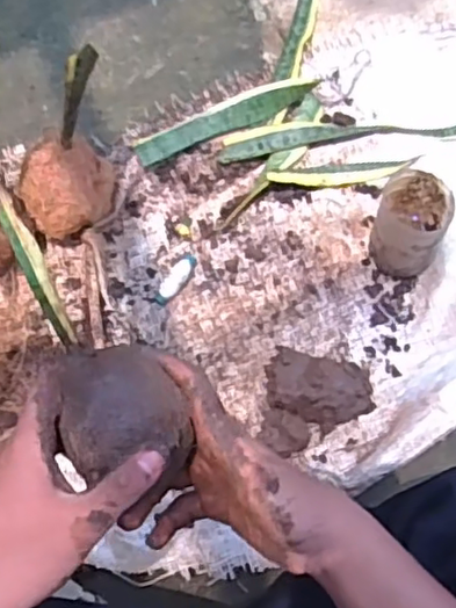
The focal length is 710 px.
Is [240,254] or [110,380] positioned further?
[240,254]

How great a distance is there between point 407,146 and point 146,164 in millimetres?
281

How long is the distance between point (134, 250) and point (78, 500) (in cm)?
42.3

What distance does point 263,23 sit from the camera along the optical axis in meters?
0.844

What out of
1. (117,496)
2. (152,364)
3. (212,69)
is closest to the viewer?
(117,496)

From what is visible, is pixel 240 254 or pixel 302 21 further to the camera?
pixel 302 21

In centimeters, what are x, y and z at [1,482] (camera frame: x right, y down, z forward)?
(-11.8, 9.3, 37.2)

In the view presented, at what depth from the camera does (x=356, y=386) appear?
654 mm

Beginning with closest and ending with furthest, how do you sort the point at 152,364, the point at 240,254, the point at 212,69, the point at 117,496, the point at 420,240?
the point at 117,496 → the point at 152,364 → the point at 420,240 → the point at 240,254 → the point at 212,69

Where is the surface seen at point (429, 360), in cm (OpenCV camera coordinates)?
(19.9, 5.6, 69.6)

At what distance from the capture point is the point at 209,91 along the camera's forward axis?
2.684 ft

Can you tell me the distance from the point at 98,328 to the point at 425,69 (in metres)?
0.459

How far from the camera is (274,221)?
2.498 ft

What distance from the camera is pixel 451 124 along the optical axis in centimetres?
76.5

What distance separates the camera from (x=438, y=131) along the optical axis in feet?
2.520

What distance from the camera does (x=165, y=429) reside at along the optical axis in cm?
38.7

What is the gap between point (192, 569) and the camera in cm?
61.8

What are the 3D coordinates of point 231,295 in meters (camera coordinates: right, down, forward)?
(0.004, -0.009, 0.739)

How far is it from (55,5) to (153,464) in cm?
68.5

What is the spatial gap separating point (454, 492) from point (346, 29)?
57.3cm

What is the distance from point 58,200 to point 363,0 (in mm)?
436

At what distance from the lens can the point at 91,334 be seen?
71.3 centimetres

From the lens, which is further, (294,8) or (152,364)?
(294,8)
